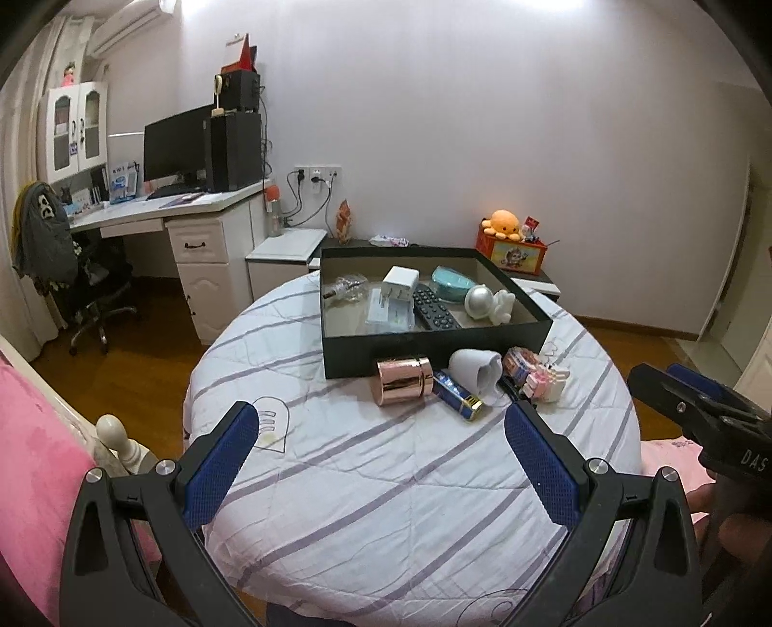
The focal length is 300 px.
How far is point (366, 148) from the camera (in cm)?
129.5
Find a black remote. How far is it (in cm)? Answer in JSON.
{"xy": [430, 310], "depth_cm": 40.0}
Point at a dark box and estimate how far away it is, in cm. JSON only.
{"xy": [350, 353], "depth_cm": 29.3}
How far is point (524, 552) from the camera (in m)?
0.15
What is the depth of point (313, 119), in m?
1.21
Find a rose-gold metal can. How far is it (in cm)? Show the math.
Position in the image: (400, 379)
Endpoints: (398, 359), (406, 400)
Apparent size = √((406 - 398)² + (400 - 359)²) = 42 px
True size ≈ 3.9 cm
Distance from the camera = focal length × true size / apparent size = 300 × 3.9 / 42 = 27.9 cm
